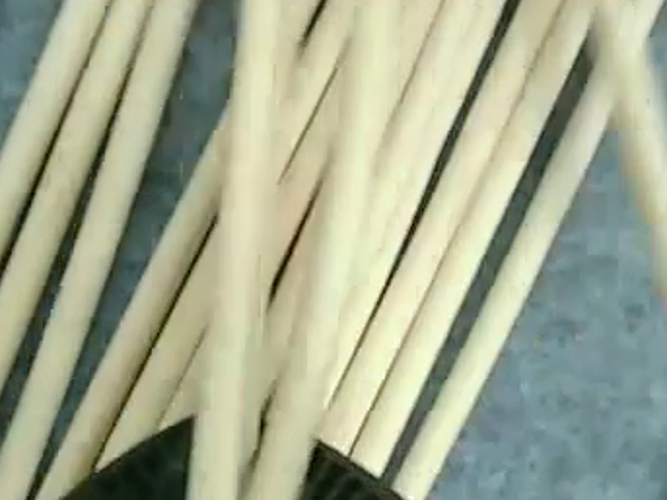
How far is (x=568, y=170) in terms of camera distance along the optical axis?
15.9 cm

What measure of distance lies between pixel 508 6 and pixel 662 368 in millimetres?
70

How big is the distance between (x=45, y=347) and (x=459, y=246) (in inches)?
2.85

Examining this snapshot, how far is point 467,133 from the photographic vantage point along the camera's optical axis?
6.11 inches

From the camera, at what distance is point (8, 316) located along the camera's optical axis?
0.141 metres

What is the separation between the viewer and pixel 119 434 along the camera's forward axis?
0.468 ft

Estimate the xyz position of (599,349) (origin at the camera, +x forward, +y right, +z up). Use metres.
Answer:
(0.158, 0.047, -0.018)

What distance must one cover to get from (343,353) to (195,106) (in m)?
0.049

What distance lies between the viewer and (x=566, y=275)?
158mm

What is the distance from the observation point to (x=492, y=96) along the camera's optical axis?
0.512 feet

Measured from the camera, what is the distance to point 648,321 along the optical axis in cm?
16.0

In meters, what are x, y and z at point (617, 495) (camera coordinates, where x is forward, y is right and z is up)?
(0.156, 0.050, -0.043)

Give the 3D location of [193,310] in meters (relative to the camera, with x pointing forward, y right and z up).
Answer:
(0.145, -0.023, -0.010)

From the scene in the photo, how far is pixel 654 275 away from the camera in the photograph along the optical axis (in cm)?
16.0

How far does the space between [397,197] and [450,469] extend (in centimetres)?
4.8

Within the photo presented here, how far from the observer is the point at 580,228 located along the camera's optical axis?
0.159 metres

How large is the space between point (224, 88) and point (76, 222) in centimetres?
3.4

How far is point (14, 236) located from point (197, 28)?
1.84 inches
